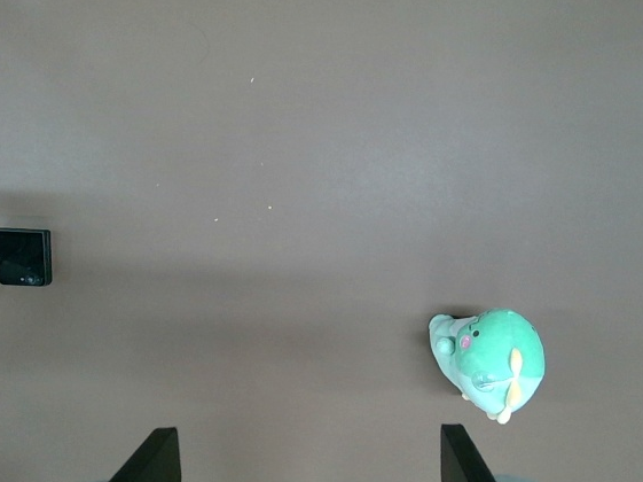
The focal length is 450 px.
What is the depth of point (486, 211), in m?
0.65
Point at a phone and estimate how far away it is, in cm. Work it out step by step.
Location: (23, 258)
Edges: (22, 228), (22, 285)
Span in pixels = 285 - 228 = 57 px
Physical span ≈ 8.4 cm
Depth = focal length * physical span / span in pixels = 450 * 8.4 / 57 = 66.3 cm
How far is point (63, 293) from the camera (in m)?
0.67
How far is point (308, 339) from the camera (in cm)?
67.4
